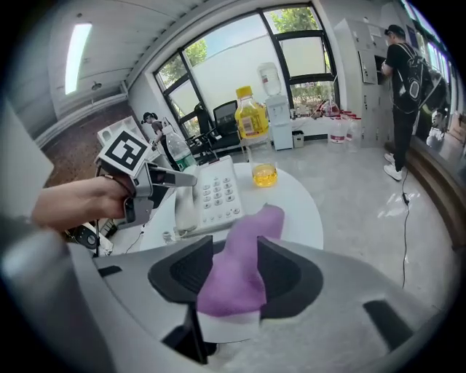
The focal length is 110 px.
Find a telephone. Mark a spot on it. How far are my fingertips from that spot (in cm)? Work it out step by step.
Where the fingertips would meet: pixel (226, 234), depth ≈ 10.7 cm
Telephone: pixel (209, 206), depth ≈ 24.9 cm
Ahead = object depth - fingertip depth = 24.9 - 10.7 = 14.2 cm
Right of the fingertips ≈ -5.0 cm
Down from the fingertips ≈ 0.1 cm
Total distance = sqrt(ahead^2 + right^2 + down^2) = sqrt(14.2^2 + (-5.0)^2 + 0.1^2) = 15.1 cm
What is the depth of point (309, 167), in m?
1.217
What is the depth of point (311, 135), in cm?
161.7
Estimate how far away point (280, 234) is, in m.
0.174
